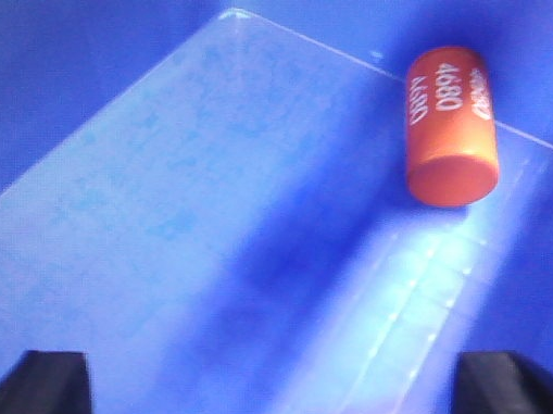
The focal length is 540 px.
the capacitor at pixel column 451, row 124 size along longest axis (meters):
0.090
